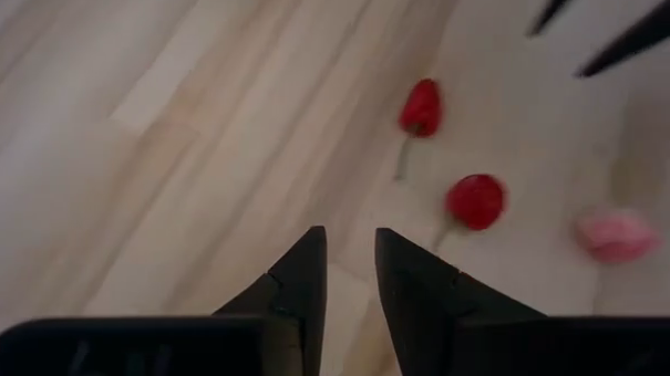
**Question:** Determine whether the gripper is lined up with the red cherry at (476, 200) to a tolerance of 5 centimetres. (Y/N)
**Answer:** N.

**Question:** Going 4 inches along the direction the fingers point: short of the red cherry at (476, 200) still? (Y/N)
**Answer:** N.

